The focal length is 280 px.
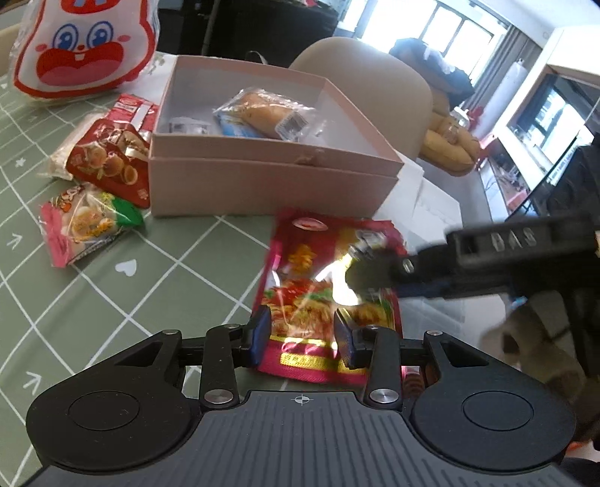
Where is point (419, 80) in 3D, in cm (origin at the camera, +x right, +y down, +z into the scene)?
(29.5, -41.7, 56.1)

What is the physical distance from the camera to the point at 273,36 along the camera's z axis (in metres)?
1.577

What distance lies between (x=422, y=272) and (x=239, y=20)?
2.300 m

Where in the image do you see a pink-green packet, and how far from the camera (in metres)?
(86, 224), 0.146 metres

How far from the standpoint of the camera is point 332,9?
1.377 m

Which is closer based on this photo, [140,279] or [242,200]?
[140,279]

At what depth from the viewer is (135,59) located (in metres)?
0.257

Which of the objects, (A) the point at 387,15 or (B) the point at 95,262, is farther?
(A) the point at 387,15

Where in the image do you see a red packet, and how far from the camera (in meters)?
[109, 165], 0.167 meters

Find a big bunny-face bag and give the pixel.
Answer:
(82, 45)

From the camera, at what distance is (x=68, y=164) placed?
0.144m

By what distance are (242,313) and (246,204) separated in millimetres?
84

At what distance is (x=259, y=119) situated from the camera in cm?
23.5

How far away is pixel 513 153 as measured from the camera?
2.418m

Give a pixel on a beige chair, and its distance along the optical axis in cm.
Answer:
(368,82), 59.1 cm

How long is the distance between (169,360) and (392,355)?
6.8 centimetres

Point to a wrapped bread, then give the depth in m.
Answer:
[266,112], 0.235 m

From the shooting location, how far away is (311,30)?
4.783ft

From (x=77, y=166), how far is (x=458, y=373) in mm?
242

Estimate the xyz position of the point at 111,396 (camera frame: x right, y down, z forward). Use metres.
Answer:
(-0.048, 0.038, 0.051)

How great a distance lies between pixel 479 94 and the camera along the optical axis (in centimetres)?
321.2

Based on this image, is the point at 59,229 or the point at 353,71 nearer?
the point at 59,229

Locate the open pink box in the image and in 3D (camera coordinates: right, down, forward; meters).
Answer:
[270,175], at (-0.021, -0.051, 0.193)
